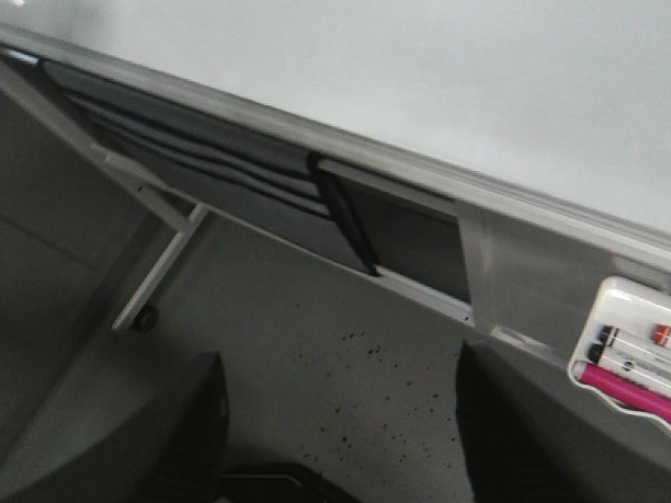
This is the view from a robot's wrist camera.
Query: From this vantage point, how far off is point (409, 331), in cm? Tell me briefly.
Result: The z-distance from the camera to point (409, 331) is 109.8 centimetres.
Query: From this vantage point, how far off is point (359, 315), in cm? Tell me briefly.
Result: The z-distance from the camera to point (359, 315) is 114.0 centimetres.
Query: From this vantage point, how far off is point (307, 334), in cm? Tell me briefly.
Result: The z-distance from the camera to point (307, 334) is 115.7 centimetres.
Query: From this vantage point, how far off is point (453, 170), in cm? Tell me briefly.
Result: The z-distance from the camera to point (453, 170) is 29.8 centimetres.
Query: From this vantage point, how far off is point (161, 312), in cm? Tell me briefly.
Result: The z-distance from the camera to point (161, 312) is 127.6 centimetres.
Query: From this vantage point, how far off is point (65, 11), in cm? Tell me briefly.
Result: The z-distance from the camera to point (65, 11) is 42.3 centimetres.
